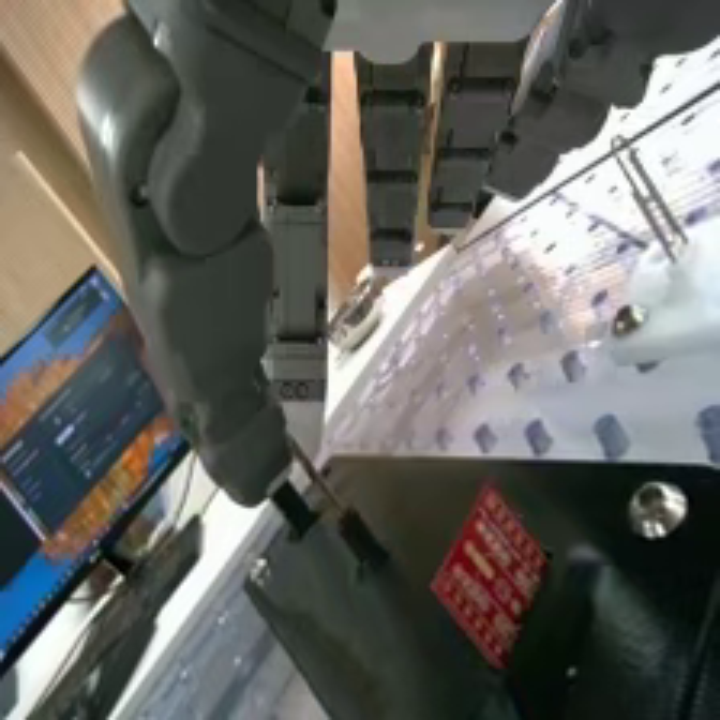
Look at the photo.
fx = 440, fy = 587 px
- depth to the black plate near (361, 634): 124 mm
- viewer distance to the point at (425, 448): 191 mm
- the point at (692, 654) distance to camera: 64 mm
- distance from camera to the point at (46, 104): 2214 mm
- the point at (319, 599) depth value: 155 mm
